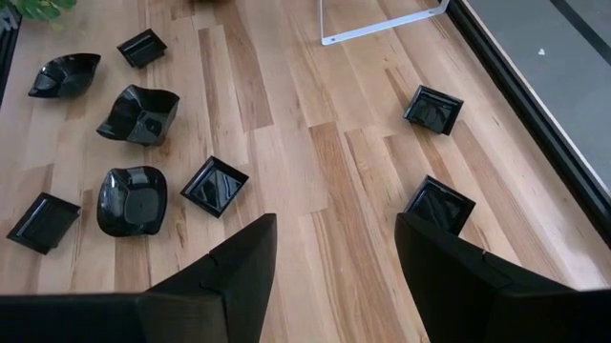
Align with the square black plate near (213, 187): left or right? Left, I think.
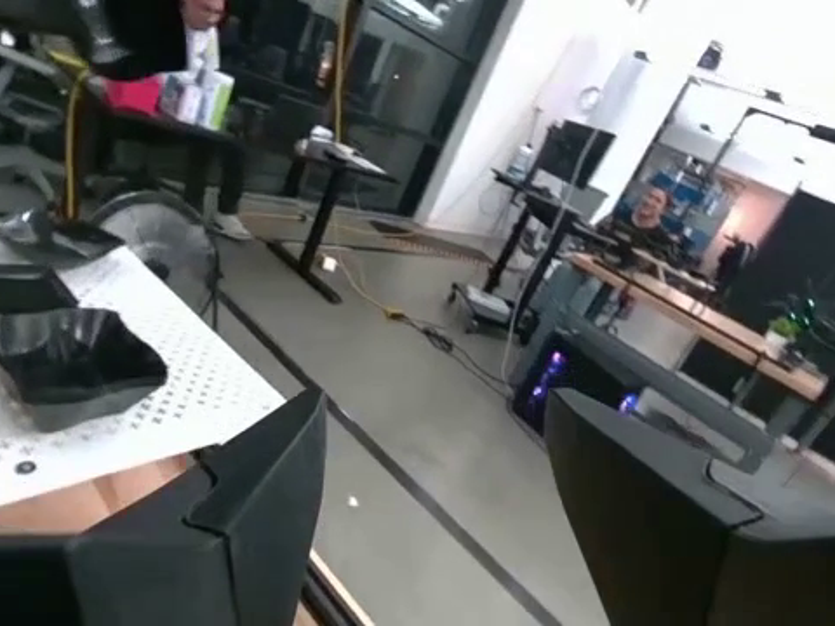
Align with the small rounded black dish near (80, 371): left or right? Left, I think.
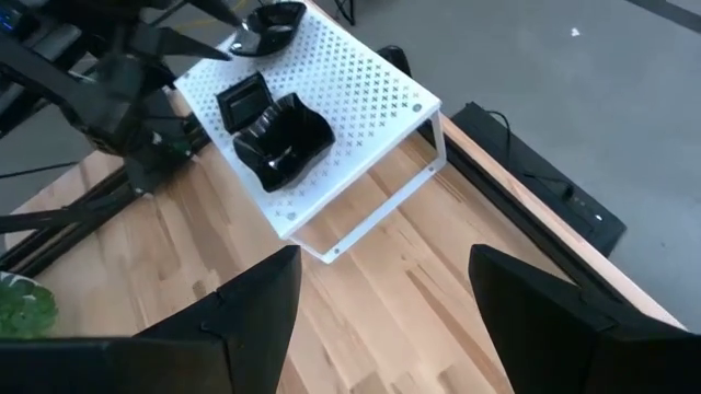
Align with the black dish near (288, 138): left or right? Left, I think.
